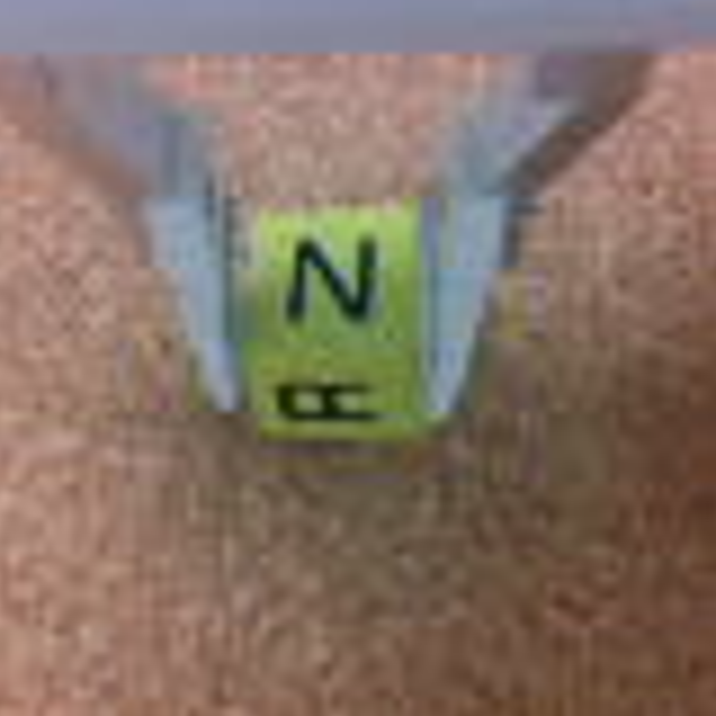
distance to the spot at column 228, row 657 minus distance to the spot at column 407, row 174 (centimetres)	-6.2
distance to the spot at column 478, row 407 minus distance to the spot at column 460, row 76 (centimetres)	-5.6
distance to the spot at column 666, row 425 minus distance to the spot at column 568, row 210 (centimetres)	-3.5
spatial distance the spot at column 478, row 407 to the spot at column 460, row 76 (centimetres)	10.5
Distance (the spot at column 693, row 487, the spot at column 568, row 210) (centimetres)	7.7
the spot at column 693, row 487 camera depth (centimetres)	18.7
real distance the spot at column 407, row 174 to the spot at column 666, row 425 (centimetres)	9.3
